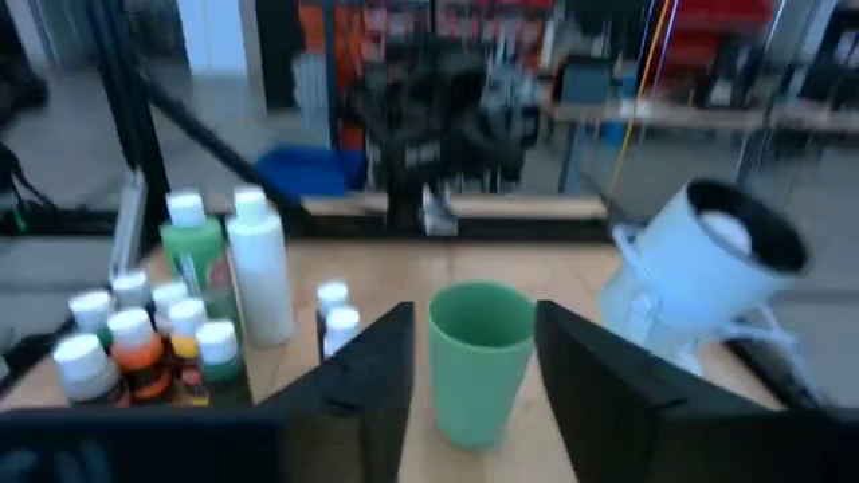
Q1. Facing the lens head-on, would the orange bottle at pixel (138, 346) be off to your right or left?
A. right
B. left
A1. A

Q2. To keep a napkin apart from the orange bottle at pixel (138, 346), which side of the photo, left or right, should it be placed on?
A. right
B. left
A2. A

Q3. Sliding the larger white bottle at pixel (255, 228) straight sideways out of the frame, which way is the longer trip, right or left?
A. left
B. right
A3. B

